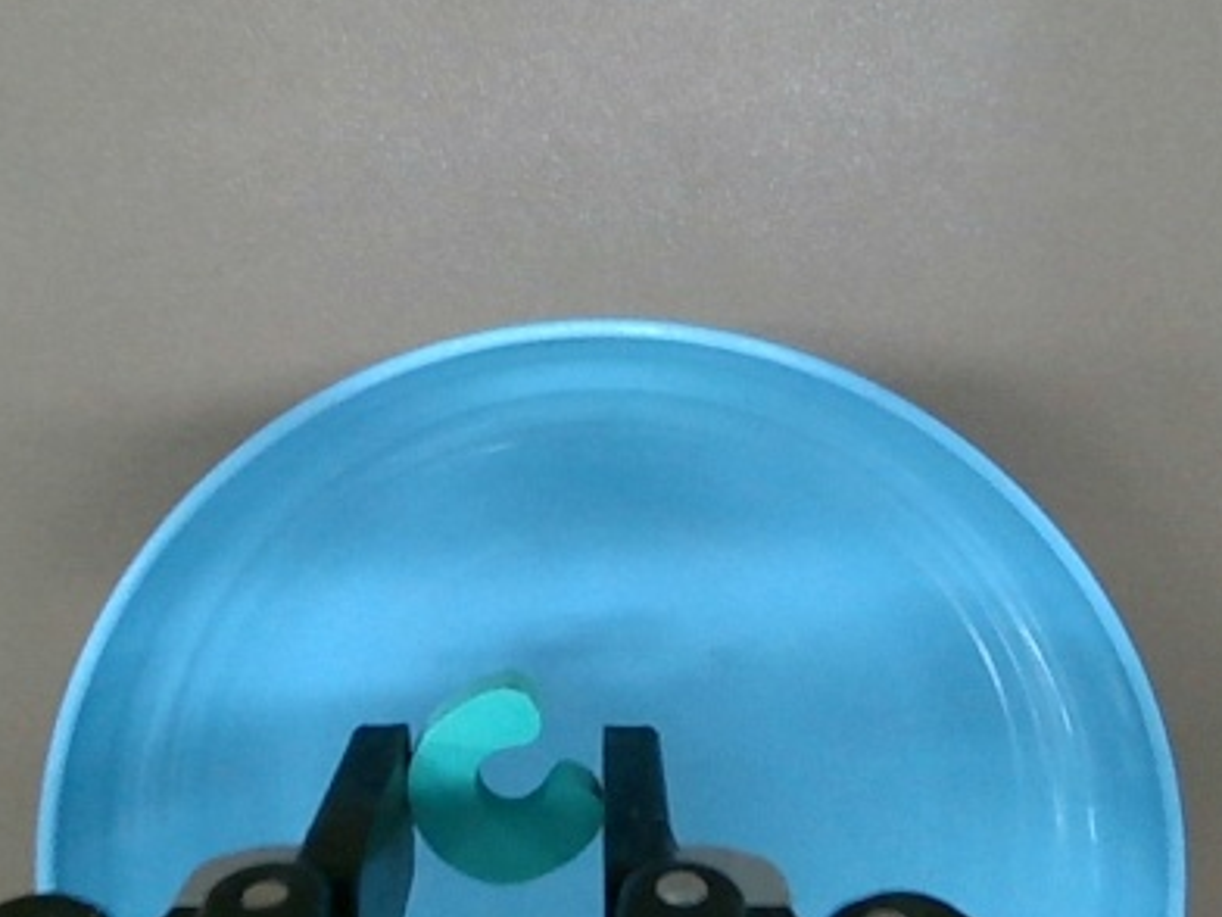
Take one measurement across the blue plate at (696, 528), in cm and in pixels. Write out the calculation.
Actual size ~ 17.7 cm
Opposite edges: (112, 598), (1154, 706)
Size in the image = sqrt((1154 - 112)**2 + (706 - 598)**2) = 1048 px
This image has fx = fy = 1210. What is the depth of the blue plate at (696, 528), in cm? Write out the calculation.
Distance from the camera = focal length * actual size / size in the image = 1210 * 17.7 / 1048 = 20.4 cm
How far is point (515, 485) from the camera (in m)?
0.22
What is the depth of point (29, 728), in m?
0.23
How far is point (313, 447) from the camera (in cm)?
21.1
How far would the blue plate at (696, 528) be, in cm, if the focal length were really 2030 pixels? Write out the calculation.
Distance from the camera = focal length * actual size / size in the image = 2030 * 17.7 / 1048 = 34.3 cm
